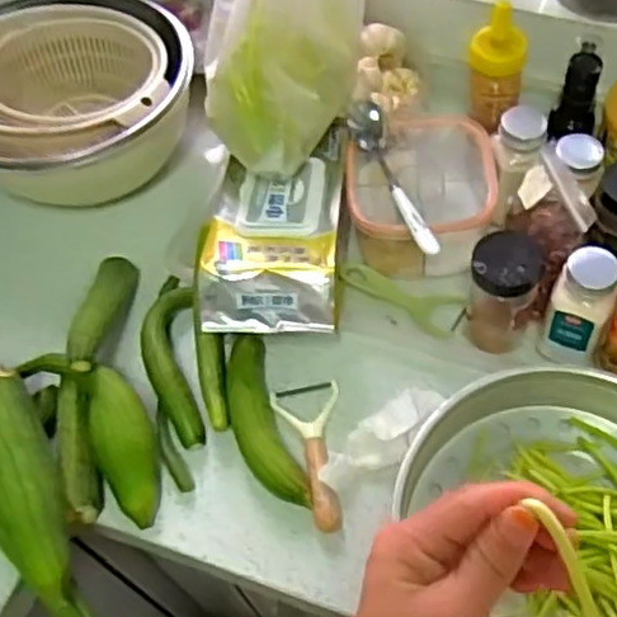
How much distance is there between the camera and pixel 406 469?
59.3 cm

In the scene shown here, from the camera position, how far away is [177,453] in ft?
2.221

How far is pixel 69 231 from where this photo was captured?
84.4 centimetres

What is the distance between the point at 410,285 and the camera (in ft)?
2.449

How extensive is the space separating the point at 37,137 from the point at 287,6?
31.3 cm

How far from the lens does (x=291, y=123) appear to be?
26.42 inches

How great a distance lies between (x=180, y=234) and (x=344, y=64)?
225 mm

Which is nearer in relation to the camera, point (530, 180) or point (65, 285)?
point (530, 180)

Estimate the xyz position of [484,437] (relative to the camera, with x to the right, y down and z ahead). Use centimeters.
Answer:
(15.4, 11.3, 66.1)

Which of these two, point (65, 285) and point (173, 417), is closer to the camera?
point (173, 417)

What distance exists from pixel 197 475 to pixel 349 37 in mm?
413

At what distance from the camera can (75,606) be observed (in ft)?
1.960

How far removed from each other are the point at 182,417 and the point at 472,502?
39.6 cm

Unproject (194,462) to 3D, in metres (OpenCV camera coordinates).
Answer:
(-0.095, 0.133, 0.671)

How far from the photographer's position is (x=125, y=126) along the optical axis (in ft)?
2.467

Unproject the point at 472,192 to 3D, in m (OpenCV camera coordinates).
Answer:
(0.171, -0.119, 0.792)

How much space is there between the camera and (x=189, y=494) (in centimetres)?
65.9

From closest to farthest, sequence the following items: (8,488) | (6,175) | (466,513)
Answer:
(466,513) < (8,488) < (6,175)

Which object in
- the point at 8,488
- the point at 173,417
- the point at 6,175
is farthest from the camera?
the point at 6,175

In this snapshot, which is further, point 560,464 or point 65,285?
point 65,285

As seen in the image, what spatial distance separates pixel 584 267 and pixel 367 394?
0.221 metres

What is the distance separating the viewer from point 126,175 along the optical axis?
0.856 m
